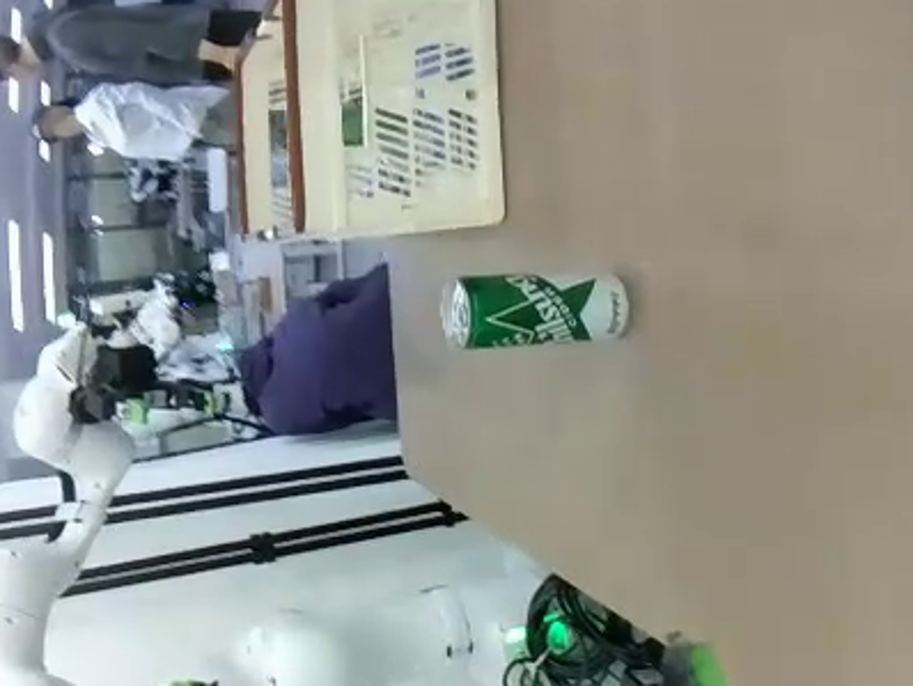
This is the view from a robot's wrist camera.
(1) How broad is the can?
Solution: About 5 cm.
